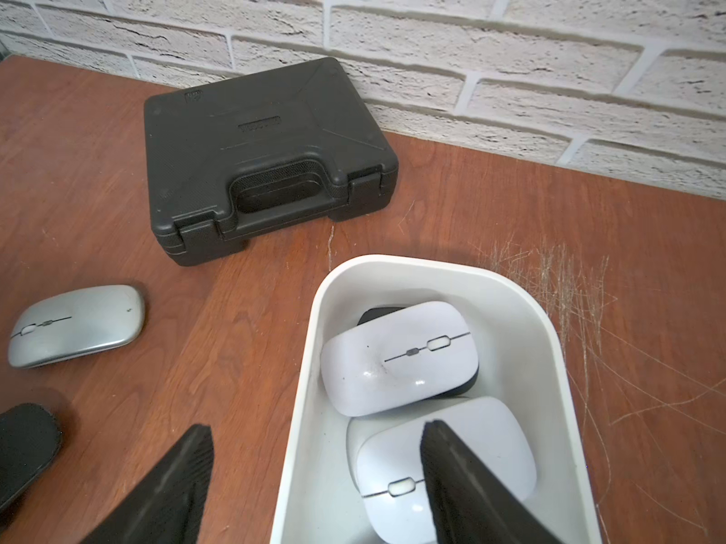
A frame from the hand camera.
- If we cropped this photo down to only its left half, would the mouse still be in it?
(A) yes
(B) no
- A
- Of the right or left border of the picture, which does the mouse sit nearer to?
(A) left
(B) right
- A
